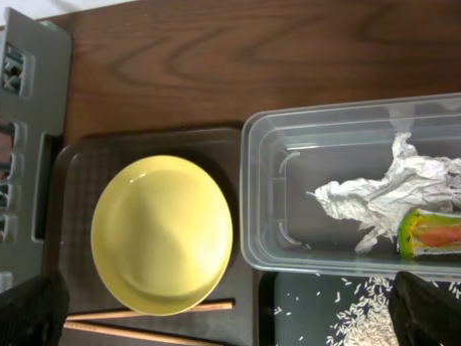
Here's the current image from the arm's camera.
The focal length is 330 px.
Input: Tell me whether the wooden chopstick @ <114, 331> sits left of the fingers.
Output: Yes
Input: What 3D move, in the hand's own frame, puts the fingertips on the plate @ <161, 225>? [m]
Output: 0.080 metres to the left / 0.148 metres down / 0.271 metres forward
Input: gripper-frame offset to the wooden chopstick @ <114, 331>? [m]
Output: 0.138 metres to the left / 0.267 metres down / 0.215 metres forward
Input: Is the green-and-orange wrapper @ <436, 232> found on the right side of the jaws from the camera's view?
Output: Yes
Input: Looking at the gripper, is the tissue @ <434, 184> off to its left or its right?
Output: Right
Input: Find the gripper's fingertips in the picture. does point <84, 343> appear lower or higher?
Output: Lower
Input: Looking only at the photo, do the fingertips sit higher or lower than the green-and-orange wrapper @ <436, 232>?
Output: Lower
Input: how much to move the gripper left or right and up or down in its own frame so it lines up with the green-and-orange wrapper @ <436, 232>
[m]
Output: 0.186 metres to the right / 0.091 metres down
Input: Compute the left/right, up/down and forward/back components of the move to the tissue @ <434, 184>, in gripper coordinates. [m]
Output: 0.190 metres to the right / 0.056 metres down / 0.197 metres forward
